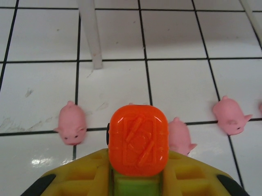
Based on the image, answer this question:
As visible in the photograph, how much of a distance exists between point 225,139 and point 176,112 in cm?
7.2

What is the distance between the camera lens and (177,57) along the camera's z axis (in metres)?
0.250

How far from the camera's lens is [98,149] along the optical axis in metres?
0.196

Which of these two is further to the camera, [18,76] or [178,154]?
[18,76]

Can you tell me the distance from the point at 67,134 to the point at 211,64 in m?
0.228

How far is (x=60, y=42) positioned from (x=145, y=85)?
5.61 inches

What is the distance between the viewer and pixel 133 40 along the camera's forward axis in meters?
0.254

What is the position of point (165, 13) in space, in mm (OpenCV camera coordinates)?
(60, -148, 278)

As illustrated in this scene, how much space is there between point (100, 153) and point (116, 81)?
0.498 feet

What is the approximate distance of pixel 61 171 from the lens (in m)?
0.066

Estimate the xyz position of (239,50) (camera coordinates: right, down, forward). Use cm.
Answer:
(18.1, -8.0, 26.5)

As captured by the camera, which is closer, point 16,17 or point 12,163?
point 12,163

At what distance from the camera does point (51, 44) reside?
0.239 meters

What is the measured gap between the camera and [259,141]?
0.215 metres

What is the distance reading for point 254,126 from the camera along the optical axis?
0.726 feet

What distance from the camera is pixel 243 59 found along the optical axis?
0.259 meters

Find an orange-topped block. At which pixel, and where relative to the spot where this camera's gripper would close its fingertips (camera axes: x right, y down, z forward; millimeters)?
(138, 139), offset (2, -17, -25)

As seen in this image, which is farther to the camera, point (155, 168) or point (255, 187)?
point (255, 187)
